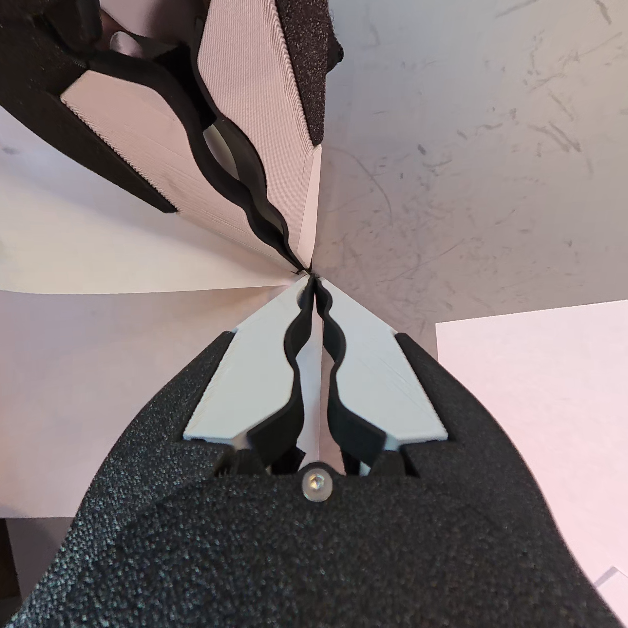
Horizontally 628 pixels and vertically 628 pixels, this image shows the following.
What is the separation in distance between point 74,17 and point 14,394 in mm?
202

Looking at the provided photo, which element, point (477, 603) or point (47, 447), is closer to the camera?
point (477, 603)

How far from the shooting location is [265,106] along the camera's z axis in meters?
0.081

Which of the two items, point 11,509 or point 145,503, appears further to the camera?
point 11,509

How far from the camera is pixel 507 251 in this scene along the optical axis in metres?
0.148

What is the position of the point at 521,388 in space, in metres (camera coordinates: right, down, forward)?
(0.122, 0.044, 0.159)

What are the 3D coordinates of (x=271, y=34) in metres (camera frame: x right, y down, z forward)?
(-0.011, -0.072, 0.069)

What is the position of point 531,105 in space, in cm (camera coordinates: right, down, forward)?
(11.1, -10.6, 13.6)

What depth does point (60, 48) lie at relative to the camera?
66mm

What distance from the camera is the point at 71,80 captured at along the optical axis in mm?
71

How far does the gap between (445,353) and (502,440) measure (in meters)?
0.100

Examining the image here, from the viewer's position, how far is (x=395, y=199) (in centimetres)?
14.5

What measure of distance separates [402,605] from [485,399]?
0.151 meters

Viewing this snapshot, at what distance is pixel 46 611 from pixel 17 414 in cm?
19.3

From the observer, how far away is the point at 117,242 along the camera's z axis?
0.153m

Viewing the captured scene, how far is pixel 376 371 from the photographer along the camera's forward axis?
81 mm

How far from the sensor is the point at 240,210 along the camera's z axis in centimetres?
10.7

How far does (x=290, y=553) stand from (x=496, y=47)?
0.214 meters

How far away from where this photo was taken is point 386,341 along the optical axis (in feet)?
0.304

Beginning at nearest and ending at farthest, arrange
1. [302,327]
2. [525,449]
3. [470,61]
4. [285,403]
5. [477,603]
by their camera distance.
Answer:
[477,603], [285,403], [302,327], [470,61], [525,449]

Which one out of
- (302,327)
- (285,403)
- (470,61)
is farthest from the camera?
(470,61)

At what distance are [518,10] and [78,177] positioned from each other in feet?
0.785

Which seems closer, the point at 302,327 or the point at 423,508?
the point at 423,508
